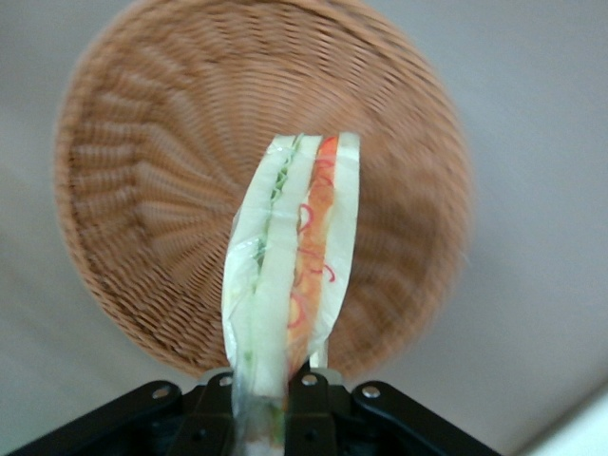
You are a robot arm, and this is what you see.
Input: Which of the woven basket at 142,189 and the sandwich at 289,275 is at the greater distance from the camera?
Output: Looks like the woven basket.
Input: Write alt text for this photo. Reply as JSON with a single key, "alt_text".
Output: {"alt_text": "A black gripper holds a wrapped sandwich above a round woven basket on a pale surface."}
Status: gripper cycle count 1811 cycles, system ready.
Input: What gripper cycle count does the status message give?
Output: 1811 cycles
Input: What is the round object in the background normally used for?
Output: It is normally used for holding or serving things such as bread or fruit.
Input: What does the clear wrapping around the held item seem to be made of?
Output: It seems to be made of thin, clear plastic.
